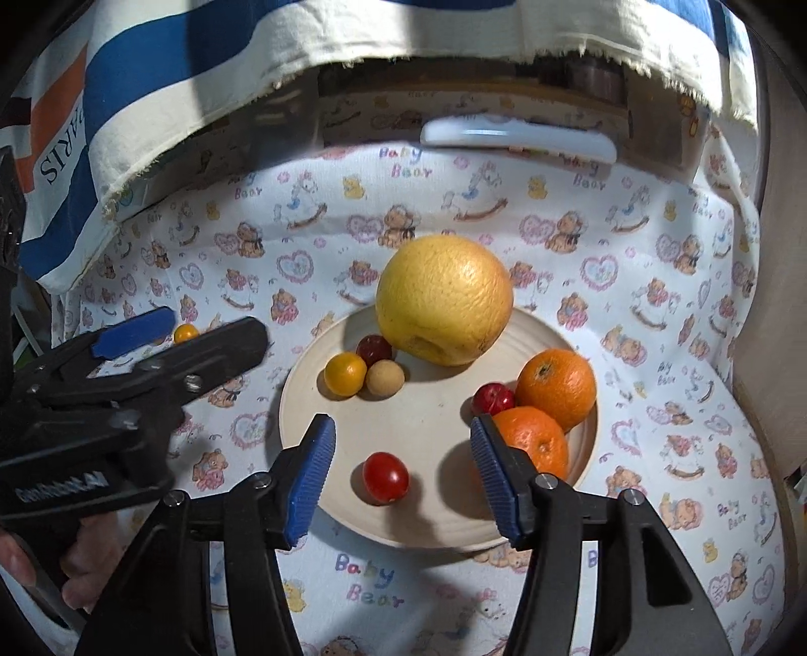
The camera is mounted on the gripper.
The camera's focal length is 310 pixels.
Toward the red cherry tomato at (x=386, y=477), the tan small fruit at (x=385, y=377) must move in the image in this vertical direction: down.
Sliding the big yellow citrus over to the small dark-red fruit at (x=492, y=397) would move it in the image in this vertical direction: down.
For the big yellow citrus versus the cream plate at (x=434, y=419) in the camera frame, the vertical direction is up.
